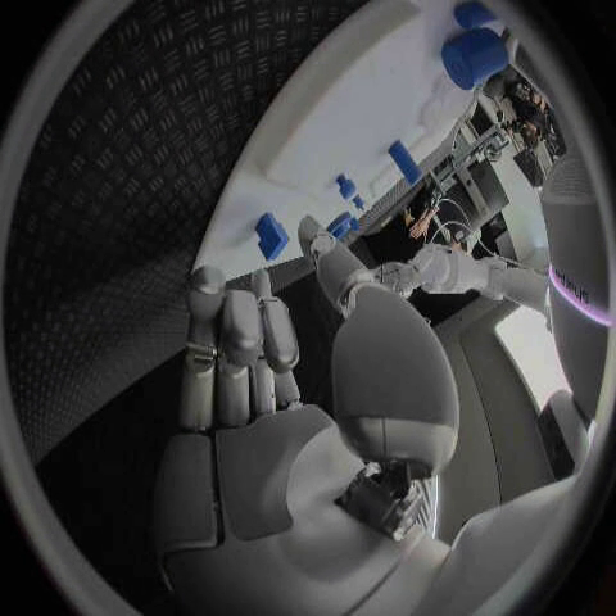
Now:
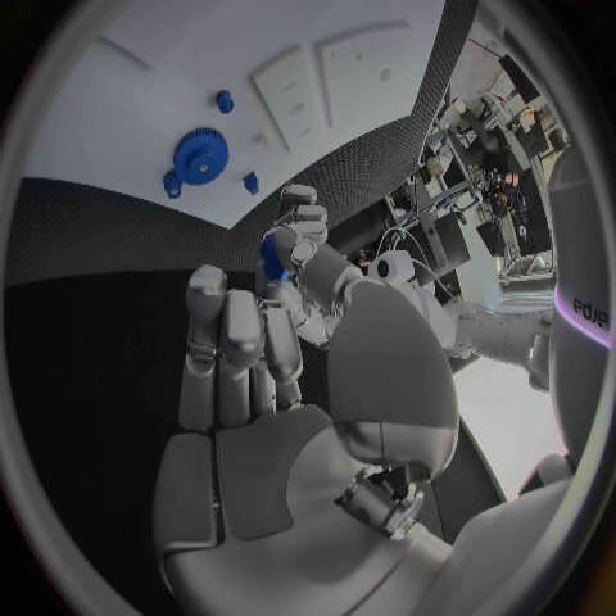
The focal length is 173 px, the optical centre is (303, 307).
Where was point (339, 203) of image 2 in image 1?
[395, 197]
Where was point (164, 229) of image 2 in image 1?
[297, 263]
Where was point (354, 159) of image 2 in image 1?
hidden
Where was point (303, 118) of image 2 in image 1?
[388, 183]
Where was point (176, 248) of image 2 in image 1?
[296, 270]
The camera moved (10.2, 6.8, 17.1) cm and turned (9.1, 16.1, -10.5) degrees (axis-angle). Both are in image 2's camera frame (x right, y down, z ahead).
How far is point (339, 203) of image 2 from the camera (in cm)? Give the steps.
In image 1: (395, 197)
Lens distortion: too large to triangulate
Estimated depth ≈ 45.4 cm
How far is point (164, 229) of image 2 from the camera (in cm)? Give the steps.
In image 1: (297, 263)
Lens distortion: too large to triangulate
Estimated depth ≈ 20.6 cm
